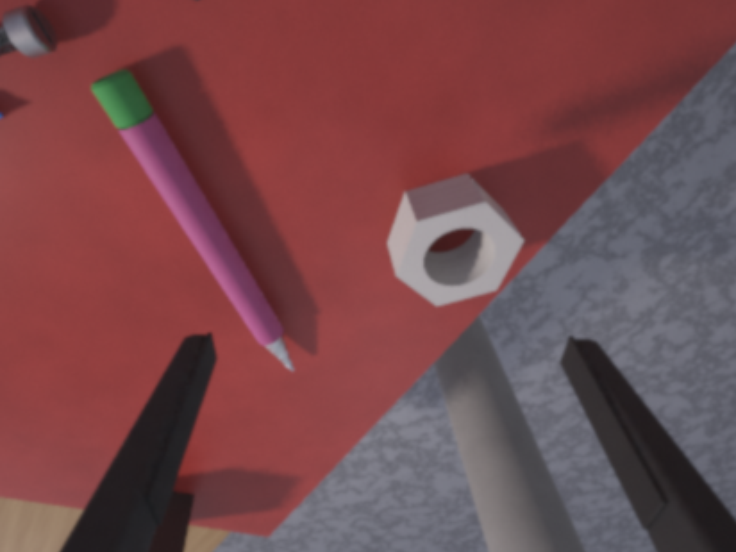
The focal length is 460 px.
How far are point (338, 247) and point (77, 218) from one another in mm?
91

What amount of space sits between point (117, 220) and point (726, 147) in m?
1.148

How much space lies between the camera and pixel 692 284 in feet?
3.862

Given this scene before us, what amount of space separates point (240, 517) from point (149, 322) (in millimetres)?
173

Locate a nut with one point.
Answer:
(460,263)

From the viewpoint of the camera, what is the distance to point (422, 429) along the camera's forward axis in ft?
4.756

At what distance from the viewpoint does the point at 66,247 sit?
6.25 inches

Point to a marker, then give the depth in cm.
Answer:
[188, 204], 14.2 cm

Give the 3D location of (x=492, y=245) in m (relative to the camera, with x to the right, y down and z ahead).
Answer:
(0.042, -0.011, 0.159)

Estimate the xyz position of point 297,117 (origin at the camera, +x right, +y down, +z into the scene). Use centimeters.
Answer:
(-2.2, -5.0, 14.0)

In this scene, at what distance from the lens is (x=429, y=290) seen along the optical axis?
16.4cm

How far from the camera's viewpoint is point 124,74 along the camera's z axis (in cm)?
11.9

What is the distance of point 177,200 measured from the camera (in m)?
0.140

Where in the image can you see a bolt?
[15,34]

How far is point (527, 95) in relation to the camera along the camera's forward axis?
144 millimetres

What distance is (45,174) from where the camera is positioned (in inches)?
5.56
